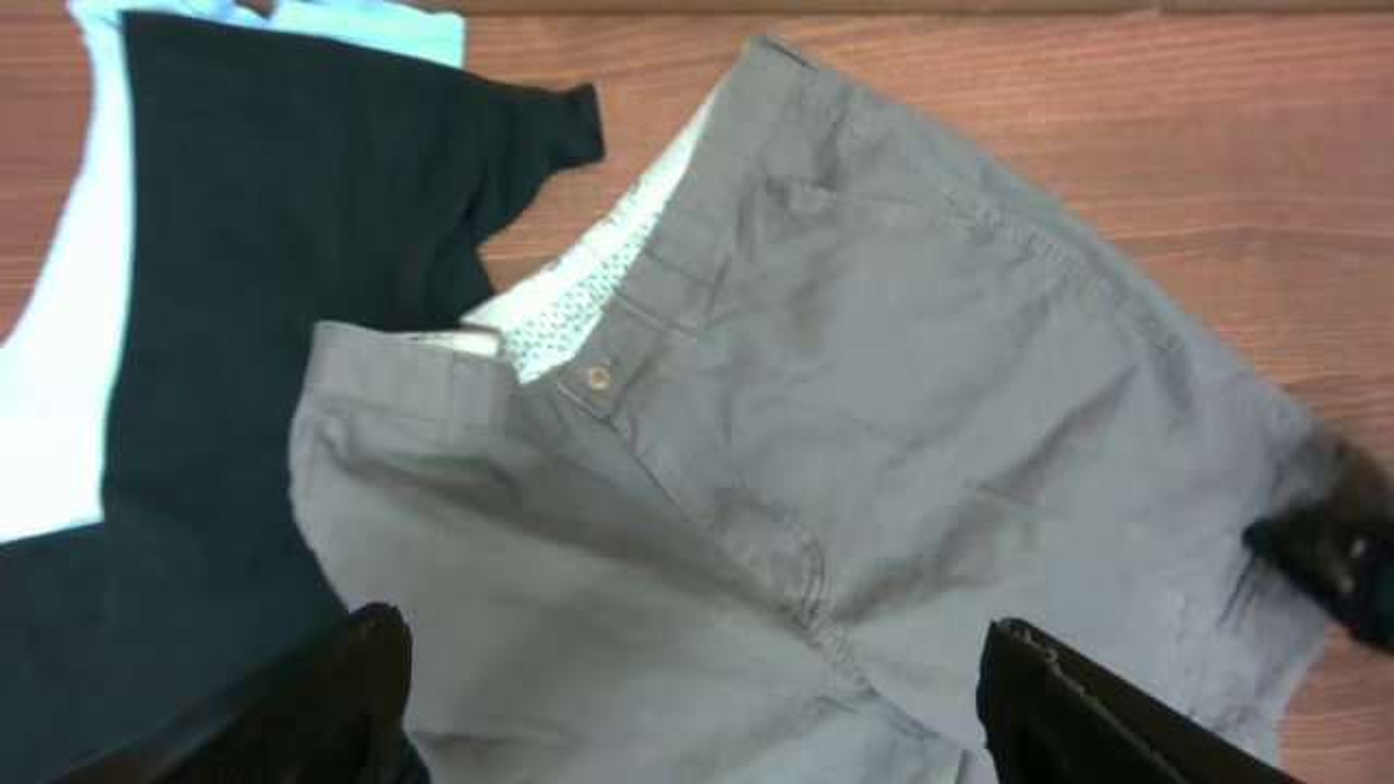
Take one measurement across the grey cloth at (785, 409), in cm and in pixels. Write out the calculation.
True size ≈ 61.0 cm
Opposite edges: (301, 407), (1305, 413)
Apparent size = sqrt((1305 - 301)^2 + (413 - 407)^2) = 1004 px
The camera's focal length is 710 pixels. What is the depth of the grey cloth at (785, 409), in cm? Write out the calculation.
Distance from the camera = focal length * true size / apparent size = 710 * 61.0 / 1004 = 43.1 cm
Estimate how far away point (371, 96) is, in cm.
42.8
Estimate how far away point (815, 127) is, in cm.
46.7
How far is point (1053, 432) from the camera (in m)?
0.452
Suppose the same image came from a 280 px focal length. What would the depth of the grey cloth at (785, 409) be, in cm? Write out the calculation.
Distance from the camera = focal length * true size / apparent size = 280 * 61.0 / 1004 = 17.0 cm
